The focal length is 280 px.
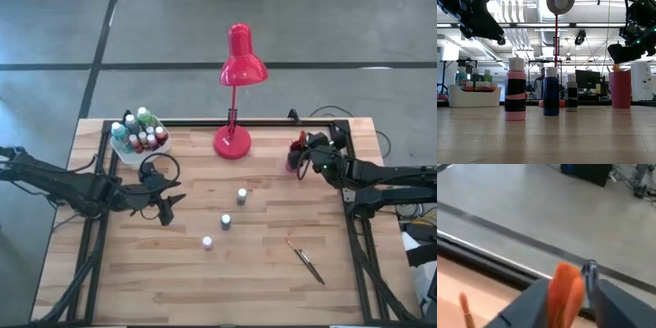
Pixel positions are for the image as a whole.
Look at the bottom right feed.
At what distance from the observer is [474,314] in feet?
0.963

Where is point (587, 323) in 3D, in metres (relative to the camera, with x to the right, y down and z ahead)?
(0.047, 0.087, 0.314)

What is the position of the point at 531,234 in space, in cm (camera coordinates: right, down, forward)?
(-9.4, -7.9, 183.1)

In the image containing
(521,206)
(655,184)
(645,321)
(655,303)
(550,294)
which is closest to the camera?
(645,321)

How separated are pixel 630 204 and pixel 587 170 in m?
0.499

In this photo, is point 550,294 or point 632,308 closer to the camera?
point 632,308

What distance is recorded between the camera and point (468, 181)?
2.183 meters

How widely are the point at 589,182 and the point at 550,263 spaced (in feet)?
4.069

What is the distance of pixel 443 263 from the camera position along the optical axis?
1.117 feet

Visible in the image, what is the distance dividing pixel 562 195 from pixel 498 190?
0.521 metres

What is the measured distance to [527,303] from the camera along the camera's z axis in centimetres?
8.2

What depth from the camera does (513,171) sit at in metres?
2.456

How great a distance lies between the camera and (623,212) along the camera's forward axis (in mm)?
2309

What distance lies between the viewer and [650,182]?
9.072 feet

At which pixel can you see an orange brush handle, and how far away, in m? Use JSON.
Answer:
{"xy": [560, 306], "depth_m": 0.111}

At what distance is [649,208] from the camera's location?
2457 millimetres

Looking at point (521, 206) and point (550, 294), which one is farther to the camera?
point (521, 206)

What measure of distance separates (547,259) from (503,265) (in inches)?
52.55
